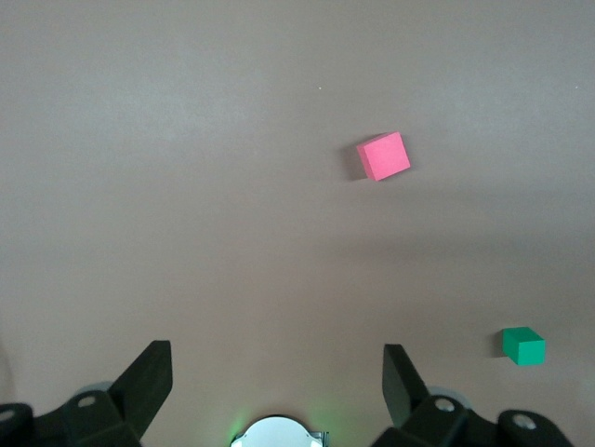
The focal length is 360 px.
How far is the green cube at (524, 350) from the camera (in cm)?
68.2
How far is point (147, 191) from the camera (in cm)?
62.6
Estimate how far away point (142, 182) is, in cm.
62.3
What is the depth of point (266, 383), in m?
0.718
